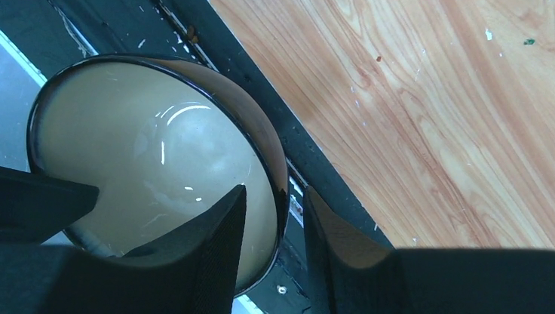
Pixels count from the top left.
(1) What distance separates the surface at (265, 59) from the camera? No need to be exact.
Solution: 24 cm.
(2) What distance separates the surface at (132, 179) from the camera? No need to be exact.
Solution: 19 cm.
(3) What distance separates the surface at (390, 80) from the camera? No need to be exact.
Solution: 23 cm.
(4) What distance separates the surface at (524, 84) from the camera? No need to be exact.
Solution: 21 cm.
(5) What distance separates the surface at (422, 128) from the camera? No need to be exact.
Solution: 23 cm.
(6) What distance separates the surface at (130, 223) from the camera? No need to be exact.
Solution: 19 cm.
